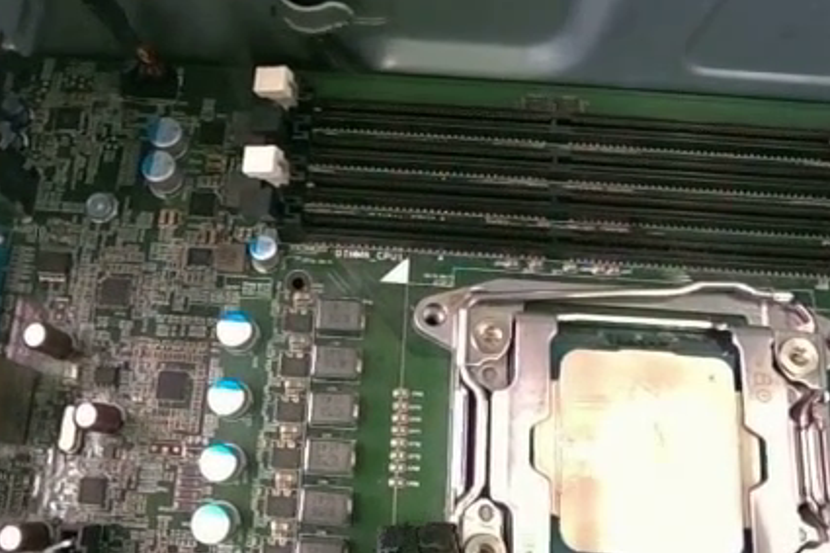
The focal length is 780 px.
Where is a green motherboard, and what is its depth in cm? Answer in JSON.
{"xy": [141, 282], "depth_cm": 18.3}
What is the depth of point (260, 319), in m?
0.180
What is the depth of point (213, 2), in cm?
17.8
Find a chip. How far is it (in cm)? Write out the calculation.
Position in the image: (323, 507)
Opposite edges: (299, 504), (350, 509)
Span in pixels = √((350 − 299)² + (509 − 504)²) = 51 px
Physical span ≈ 1.1 cm
Distance = focal length × physical span / span in pixels = 780 × 1.1 / 51 = 16.8 cm
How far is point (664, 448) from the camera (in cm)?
16.4
